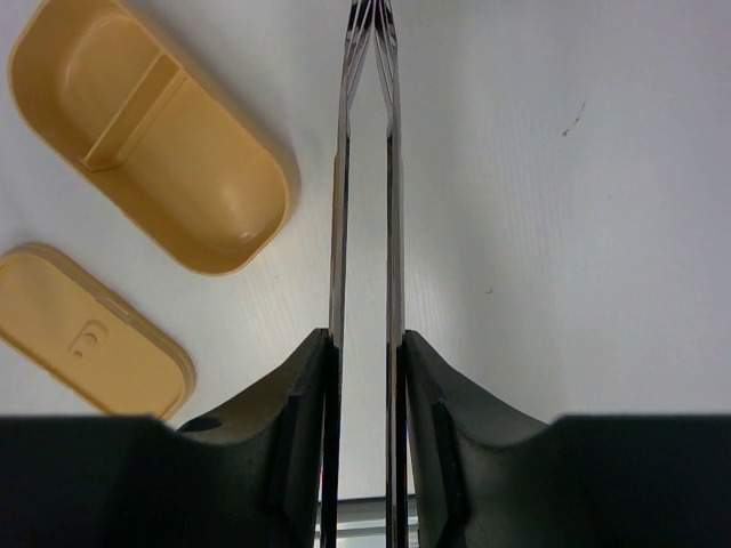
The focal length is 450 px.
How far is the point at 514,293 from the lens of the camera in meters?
0.338

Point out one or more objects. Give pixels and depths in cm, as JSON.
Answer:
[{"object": "lunch box", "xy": [149, 131], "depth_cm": 31.5}]

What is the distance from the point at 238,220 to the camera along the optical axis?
1.090 ft

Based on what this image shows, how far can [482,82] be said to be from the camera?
0.952 ft

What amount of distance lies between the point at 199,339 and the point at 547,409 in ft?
0.971

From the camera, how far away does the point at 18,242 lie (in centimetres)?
35.5

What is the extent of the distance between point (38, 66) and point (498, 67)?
293 millimetres

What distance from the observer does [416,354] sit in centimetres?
11.6

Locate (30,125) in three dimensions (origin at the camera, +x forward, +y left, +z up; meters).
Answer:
(0.278, 0.214, 0.097)

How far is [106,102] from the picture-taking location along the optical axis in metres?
0.310

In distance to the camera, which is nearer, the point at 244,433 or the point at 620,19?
the point at 244,433

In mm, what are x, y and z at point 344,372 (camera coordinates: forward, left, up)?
(373, 21, -78)

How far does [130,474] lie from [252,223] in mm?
312

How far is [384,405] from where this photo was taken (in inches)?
14.98

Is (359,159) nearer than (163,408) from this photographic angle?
Yes

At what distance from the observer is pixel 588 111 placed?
0.955 feet

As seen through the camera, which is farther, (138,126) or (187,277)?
(187,277)
